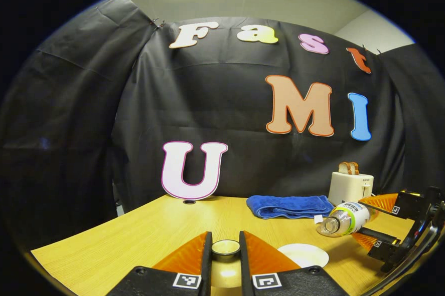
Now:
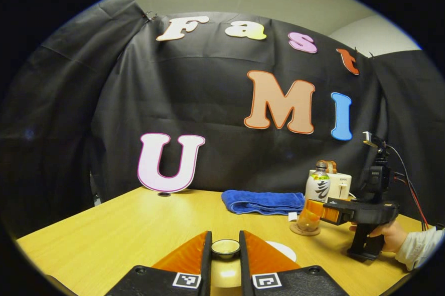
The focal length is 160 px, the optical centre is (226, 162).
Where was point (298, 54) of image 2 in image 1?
[311, 56]
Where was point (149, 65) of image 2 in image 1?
[166, 74]
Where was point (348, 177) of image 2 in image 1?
[371, 177]
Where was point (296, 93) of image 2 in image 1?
[314, 96]
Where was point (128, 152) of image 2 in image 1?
[151, 161]
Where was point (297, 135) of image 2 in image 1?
[318, 138]
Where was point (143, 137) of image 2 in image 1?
[165, 146]
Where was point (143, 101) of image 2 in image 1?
[163, 110]
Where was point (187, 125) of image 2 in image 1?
[209, 132]
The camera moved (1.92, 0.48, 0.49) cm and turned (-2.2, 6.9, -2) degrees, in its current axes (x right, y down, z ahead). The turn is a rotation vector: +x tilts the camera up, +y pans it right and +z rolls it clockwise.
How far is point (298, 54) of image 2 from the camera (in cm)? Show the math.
Same point in image 1: (311, 56)
Lens distortion: too large to triangulate
Depth ~ 64.1 cm
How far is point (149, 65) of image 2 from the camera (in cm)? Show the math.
Same point in image 1: (166, 74)
Lens distortion: too large to triangulate
Depth ~ 64.0 cm
